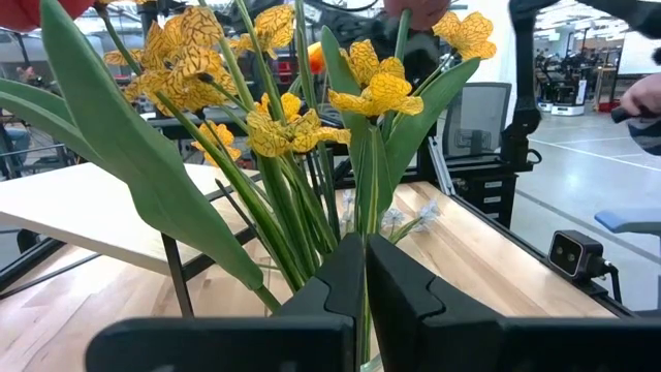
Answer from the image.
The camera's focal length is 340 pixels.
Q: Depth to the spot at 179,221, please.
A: Along the camera's viewing axis, the spot at 179,221 is 10.8 centimeters out.
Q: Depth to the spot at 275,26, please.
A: Along the camera's viewing axis, the spot at 275,26 is 12.8 centimeters out.
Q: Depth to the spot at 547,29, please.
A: Along the camera's viewing axis, the spot at 547,29 is 410.1 centimeters out.
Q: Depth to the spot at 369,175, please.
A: Along the camera's viewing axis, the spot at 369,175 is 14.2 centimeters out.
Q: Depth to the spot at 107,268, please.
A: Along the camera's viewing axis, the spot at 107,268 is 49.5 centimeters out.
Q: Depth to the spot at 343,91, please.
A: Along the camera's viewing axis, the spot at 343,91 is 14.6 centimeters out.
